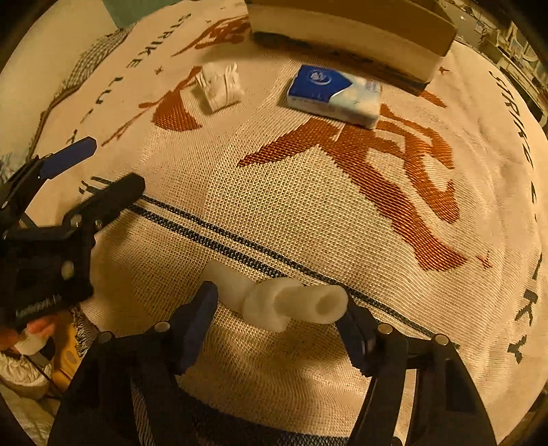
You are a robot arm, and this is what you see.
the surface at x=281, y=62 distance from viewpoint ... 176 millimetres
nearer item, the surface at x=398, y=113 vs the surface at x=429, y=325 ... the surface at x=429, y=325
the surface at x=320, y=233 distance from viewpoint ... 116 millimetres
Distance (the surface at x=180, y=349, the surface at x=115, y=304) ... 98 millimetres
lens-to-surface at x=320, y=230 distance ... 116 millimetres
lens-to-surface at x=115, y=304 distance ... 117 millimetres
depth of the surface at x=180, y=349 ... 64 millimetres
